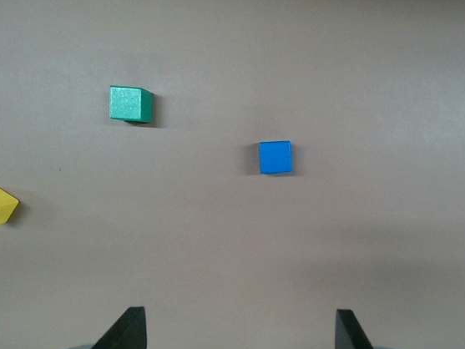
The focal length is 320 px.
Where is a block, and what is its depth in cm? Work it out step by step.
Location: (131, 102)
Edges: (109, 102), (152, 105)
Size in the image = √((152 - 109)² + (105 - 102)²) = 43 px
Real size ≈ 6.5 cm
Depth = focal length · real size / size in the image = 320 · 6.5 / 43 = 48.4 cm
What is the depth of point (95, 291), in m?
0.585
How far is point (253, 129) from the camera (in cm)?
54.9
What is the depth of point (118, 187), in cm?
55.6
